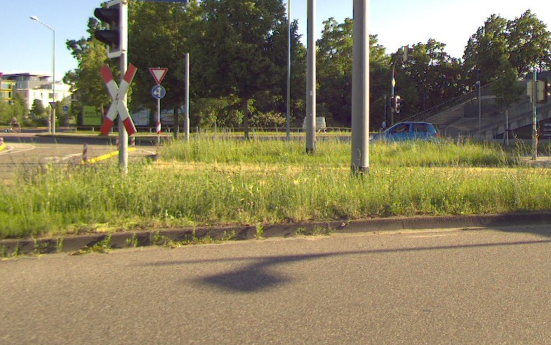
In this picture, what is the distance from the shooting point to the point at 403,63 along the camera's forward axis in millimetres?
70381

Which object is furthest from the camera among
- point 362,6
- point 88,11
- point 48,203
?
point 88,11

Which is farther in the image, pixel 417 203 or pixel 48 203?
pixel 417 203

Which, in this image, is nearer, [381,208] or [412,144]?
[381,208]

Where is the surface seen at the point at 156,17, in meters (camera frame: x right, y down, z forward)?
(-9.91, -12.57, 45.03)

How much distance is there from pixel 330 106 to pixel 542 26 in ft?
108

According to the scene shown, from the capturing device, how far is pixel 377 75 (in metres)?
71.0

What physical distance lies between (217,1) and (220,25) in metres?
1.60

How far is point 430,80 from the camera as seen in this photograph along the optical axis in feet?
239

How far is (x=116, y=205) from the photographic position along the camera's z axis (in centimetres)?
657

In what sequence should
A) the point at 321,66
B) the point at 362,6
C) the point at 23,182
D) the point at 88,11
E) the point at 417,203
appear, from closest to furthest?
the point at 417,203, the point at 23,182, the point at 362,6, the point at 88,11, the point at 321,66

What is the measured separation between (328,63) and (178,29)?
35.2 m

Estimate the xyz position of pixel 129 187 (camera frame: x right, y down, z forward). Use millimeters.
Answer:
(-1770, 159, 6811)

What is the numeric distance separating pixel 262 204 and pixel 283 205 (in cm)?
27

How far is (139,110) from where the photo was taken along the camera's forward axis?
66668 millimetres

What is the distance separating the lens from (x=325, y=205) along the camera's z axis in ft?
22.7

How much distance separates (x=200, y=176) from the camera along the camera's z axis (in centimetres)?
759

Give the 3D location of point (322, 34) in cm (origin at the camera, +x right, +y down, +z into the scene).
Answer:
(652, -1862, 7319)

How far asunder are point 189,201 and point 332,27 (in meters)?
70.1

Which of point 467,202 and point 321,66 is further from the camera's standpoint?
point 321,66

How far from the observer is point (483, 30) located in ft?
235

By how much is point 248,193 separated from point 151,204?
4.11 feet

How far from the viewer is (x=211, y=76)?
36.2 m
